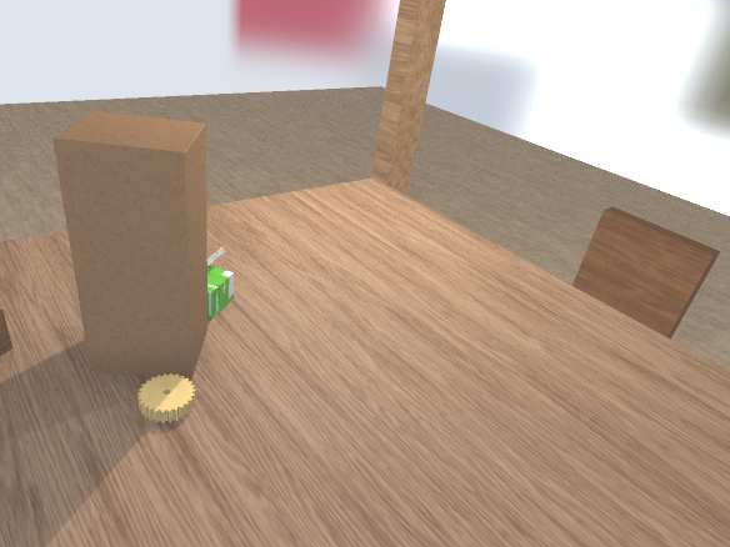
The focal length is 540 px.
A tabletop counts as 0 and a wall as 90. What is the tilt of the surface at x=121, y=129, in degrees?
0 deg.

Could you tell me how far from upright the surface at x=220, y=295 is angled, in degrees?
1 deg.

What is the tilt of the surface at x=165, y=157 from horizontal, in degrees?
88 deg.

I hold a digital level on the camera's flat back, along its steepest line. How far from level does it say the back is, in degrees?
60 deg.

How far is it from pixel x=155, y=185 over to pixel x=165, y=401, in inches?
8 inches.

